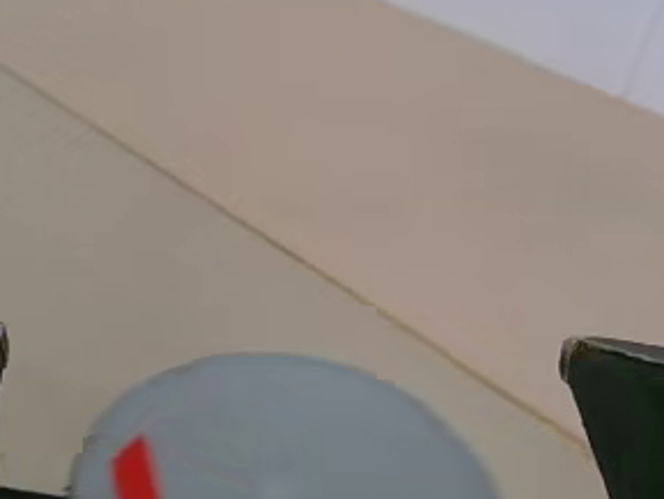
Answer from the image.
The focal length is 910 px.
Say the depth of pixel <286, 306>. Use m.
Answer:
Around 0.385 m.
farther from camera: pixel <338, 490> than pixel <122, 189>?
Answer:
No.
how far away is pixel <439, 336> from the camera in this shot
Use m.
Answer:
Around 0.390 m.
